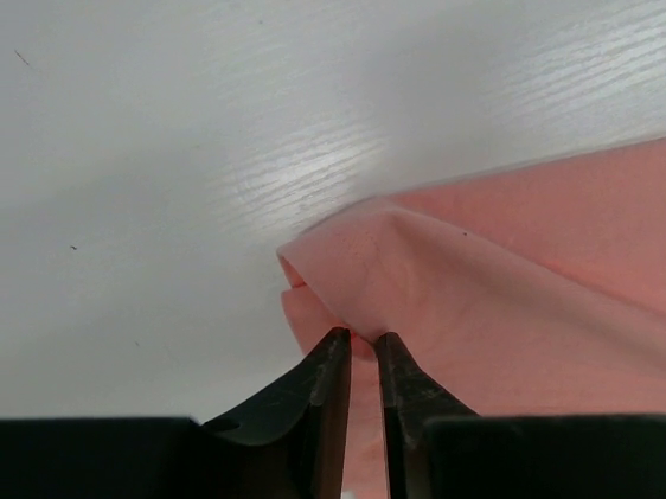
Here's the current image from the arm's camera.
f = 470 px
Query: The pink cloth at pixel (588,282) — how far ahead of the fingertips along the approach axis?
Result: 25 mm.
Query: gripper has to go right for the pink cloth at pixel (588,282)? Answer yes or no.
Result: Yes.
